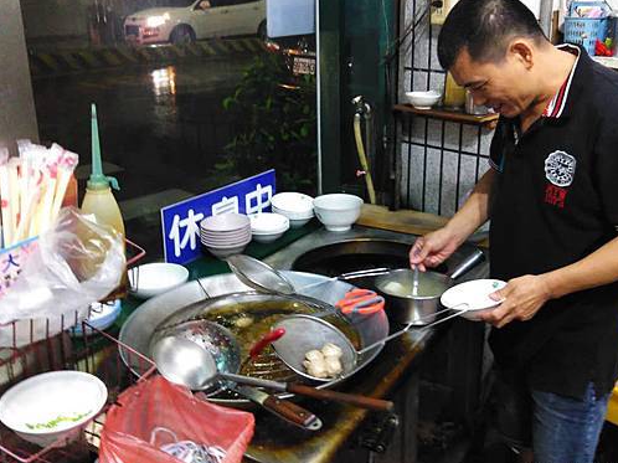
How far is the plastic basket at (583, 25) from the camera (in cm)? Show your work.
Opposite edges: (591, 1), (591, 56)
Actual size ~ 24.1 cm
Apparent size = 56 - 1 = 55 px
Focal length ~ 620 px
Depth = focal length * actual size / apparent size = 620 * 24.1 / 55 = 271.7 cm
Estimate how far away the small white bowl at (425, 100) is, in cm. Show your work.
Opposite edges: (405, 98), (441, 97)
Actual size ~ 16.8 cm
Apparent size = sqrt((441 - 405)**2 + (98 - 97)**2) = 36 px
Depth = focal length * actual size / apparent size = 620 * 16.8 / 36 = 289.3 cm
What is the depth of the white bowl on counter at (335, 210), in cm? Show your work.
Opposite edges: (313, 203), (363, 203)
Actual size ~ 22.1 cm
Apparent size = 363 - 313 = 50 px
Depth = focal length * actual size / apparent size = 620 * 22.1 / 50 = 274.0 cm
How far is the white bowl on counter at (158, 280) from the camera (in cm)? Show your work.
Opposite edges: (130, 290), (188, 269)
Actual size ~ 21.1 cm
Apparent size = sqrt((188 - 130)**2 + (290 - 269)**2) = 62 px
Depth = focal length * actual size / apparent size = 620 * 21.1 / 62 = 211.0 cm
